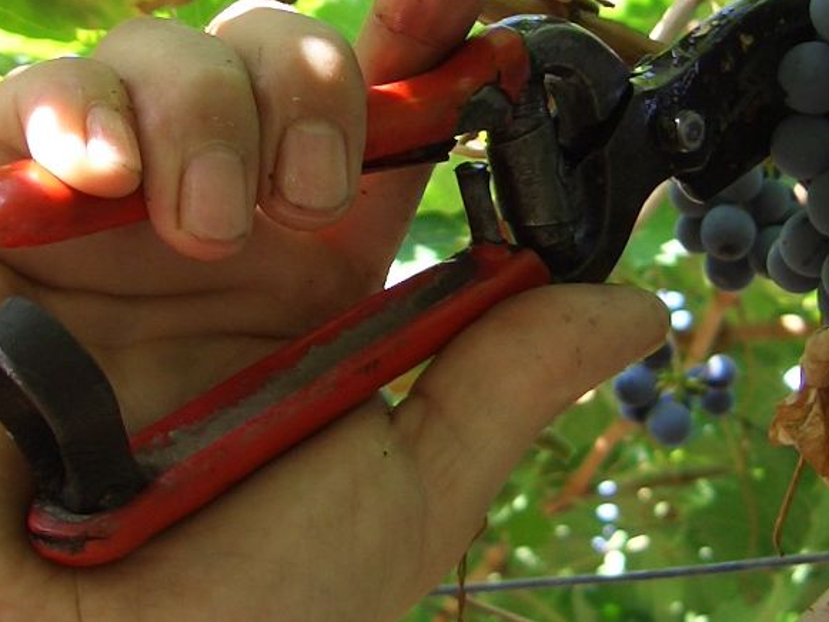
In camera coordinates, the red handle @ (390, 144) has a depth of 44 cm.
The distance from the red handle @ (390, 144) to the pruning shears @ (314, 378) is 4 cm.
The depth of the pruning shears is 44 cm.
